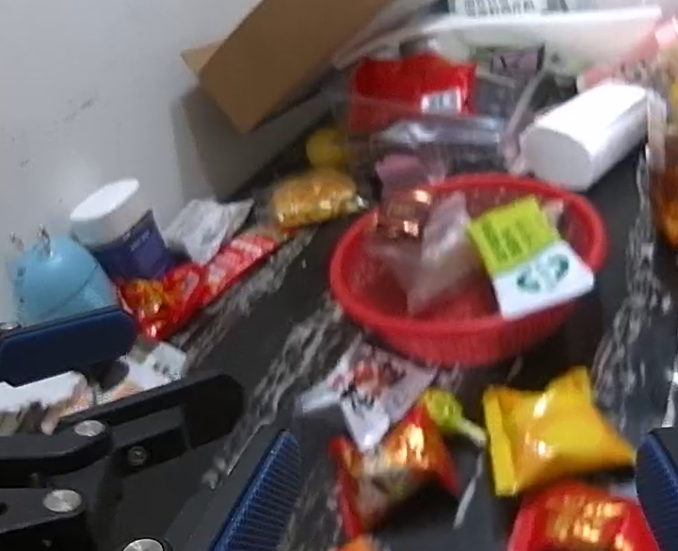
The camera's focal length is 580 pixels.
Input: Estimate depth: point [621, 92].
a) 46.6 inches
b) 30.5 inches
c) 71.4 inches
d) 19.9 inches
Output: d)
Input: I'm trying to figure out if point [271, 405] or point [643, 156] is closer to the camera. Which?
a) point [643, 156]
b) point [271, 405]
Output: b)
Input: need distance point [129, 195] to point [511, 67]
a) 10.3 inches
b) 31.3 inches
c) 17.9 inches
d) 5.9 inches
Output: c)
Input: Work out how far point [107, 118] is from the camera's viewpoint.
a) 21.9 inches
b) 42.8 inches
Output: a)
